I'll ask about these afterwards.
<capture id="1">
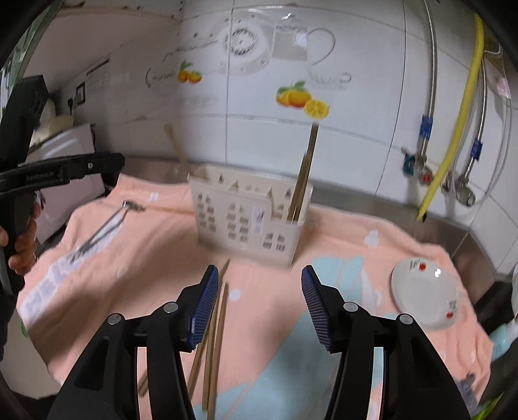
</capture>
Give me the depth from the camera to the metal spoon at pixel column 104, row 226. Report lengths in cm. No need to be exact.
37 cm

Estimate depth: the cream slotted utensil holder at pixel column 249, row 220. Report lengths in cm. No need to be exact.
30 cm

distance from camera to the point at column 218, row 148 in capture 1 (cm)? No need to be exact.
41 cm

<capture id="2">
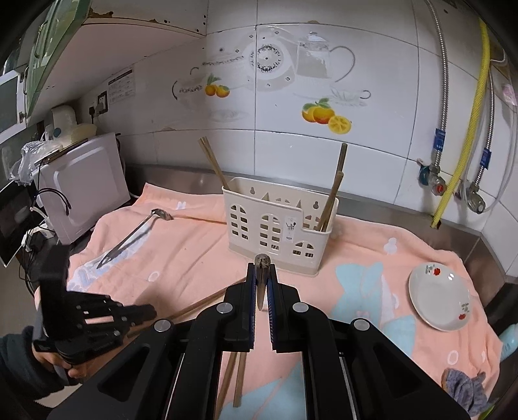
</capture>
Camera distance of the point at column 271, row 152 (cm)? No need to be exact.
42 cm

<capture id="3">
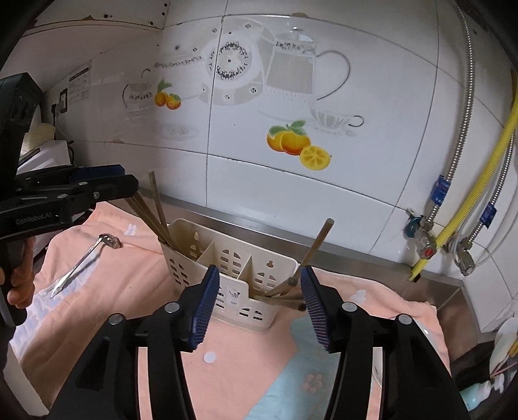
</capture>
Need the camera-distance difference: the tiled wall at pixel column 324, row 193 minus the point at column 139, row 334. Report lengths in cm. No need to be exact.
24 cm

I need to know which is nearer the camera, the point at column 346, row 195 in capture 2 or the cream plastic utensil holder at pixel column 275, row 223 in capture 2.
The cream plastic utensil holder at pixel column 275, row 223 in capture 2

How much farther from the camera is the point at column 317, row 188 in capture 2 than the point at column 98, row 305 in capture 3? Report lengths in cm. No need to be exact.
15 cm

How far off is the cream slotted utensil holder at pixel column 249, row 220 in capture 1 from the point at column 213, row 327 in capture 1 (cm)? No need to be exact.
17 cm

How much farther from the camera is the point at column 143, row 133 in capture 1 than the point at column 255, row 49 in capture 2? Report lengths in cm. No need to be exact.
14 cm

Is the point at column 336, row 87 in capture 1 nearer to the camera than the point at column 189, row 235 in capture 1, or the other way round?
The point at column 336, row 87 in capture 1

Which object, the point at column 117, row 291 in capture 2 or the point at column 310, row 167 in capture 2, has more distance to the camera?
The point at column 310, row 167 in capture 2

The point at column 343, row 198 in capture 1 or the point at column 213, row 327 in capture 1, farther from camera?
The point at column 343, row 198 in capture 1

